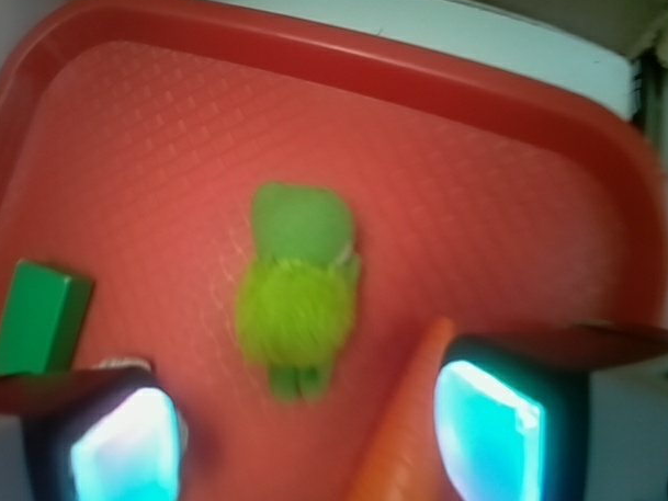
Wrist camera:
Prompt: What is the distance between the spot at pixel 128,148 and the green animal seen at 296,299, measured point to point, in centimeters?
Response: 10.7

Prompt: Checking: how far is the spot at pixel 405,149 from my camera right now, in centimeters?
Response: 14.8

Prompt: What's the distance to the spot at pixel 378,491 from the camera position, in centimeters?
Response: 11.6

